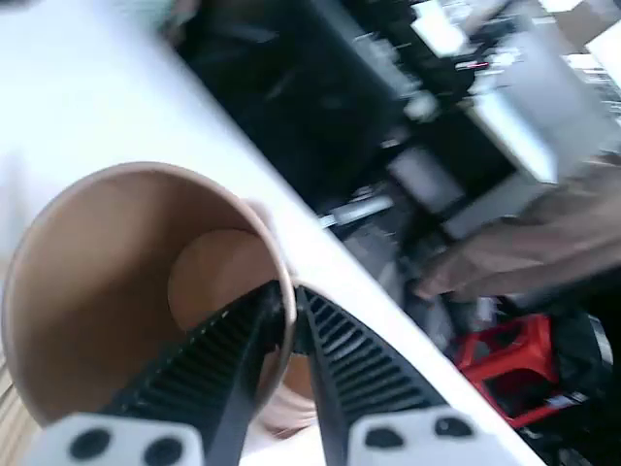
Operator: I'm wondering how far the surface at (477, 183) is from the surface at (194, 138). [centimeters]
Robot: Just about 150.8 centimeters.
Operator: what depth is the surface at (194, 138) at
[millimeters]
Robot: Roughly 557 millimeters from the viewpoint.
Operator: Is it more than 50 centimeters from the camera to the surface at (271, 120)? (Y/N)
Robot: Y
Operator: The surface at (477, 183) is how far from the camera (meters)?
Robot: 1.804 meters.
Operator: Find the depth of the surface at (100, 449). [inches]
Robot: Approximately 2.9 inches.
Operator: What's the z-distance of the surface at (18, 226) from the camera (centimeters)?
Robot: Estimated at 36.3 centimeters.
